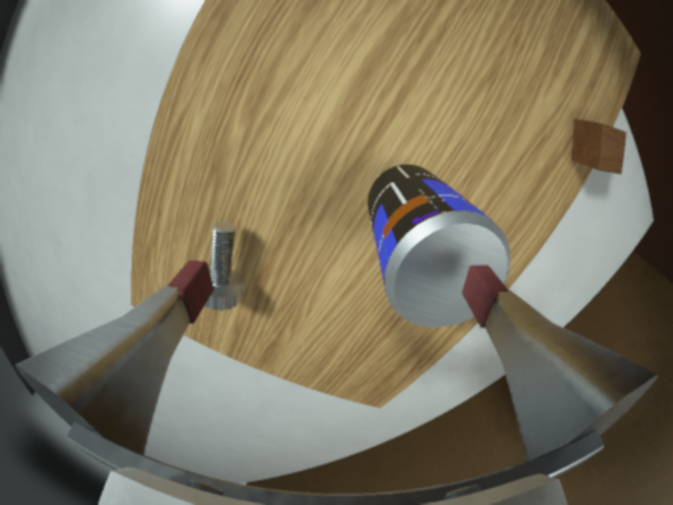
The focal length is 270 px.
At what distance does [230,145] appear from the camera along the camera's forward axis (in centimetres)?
20.6

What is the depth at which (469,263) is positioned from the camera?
0.113 m

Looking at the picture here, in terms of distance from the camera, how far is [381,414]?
395 millimetres

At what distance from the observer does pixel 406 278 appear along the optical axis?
0.386 ft

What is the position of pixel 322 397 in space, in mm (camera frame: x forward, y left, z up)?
(371, 21, -220)

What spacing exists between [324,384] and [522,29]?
47.3cm

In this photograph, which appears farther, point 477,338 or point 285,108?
point 477,338

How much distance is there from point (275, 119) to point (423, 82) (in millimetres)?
122

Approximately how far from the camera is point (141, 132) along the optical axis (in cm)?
19.7

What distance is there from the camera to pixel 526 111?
0.177 meters

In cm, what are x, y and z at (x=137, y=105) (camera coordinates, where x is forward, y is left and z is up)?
(18.4, 19.1, 14.0)

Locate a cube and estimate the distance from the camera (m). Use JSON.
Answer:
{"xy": [598, 146], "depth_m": 0.147}

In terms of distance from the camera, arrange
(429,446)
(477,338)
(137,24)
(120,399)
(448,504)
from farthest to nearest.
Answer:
(429,446)
(477,338)
(137,24)
(120,399)
(448,504)

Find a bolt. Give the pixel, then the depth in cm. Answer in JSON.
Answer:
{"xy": [221, 270], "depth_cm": 22.7}

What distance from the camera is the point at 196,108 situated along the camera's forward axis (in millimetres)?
190

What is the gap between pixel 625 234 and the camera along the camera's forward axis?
0.732 feet

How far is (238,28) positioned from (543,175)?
0.304 meters

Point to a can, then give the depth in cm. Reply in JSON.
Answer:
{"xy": [430, 245], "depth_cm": 11.0}

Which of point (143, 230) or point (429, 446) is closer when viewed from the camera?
point (143, 230)

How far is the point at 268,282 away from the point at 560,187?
0.321m
